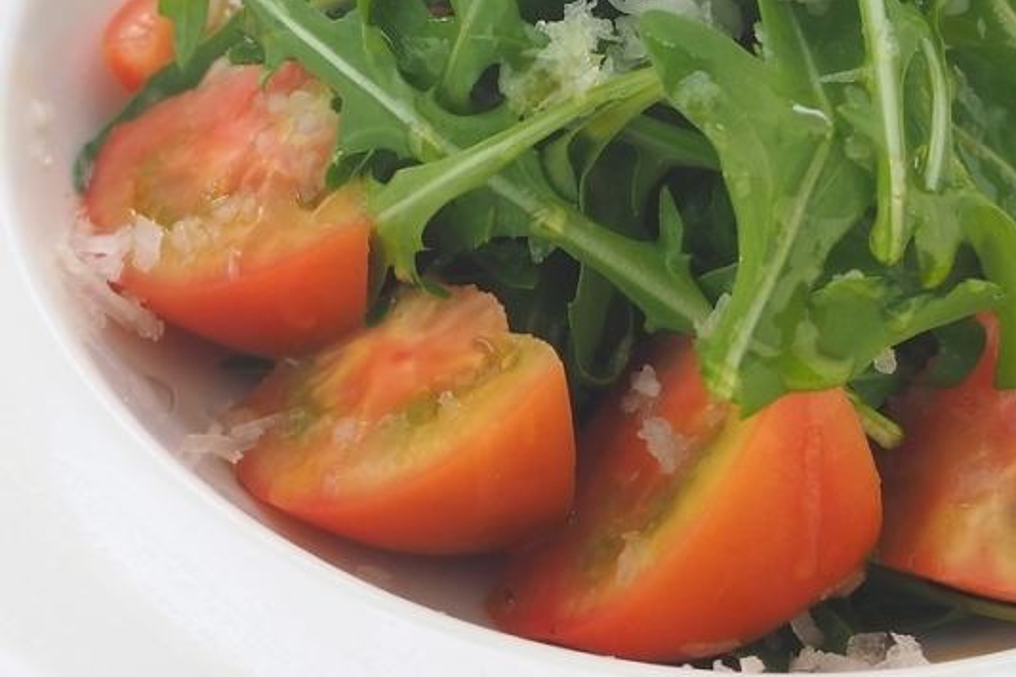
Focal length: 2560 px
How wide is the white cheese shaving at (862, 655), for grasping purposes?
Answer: about 0.5 centimeters
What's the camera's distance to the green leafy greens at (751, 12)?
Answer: about 31.7 centimeters
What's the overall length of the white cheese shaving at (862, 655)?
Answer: about 1.6 centimeters
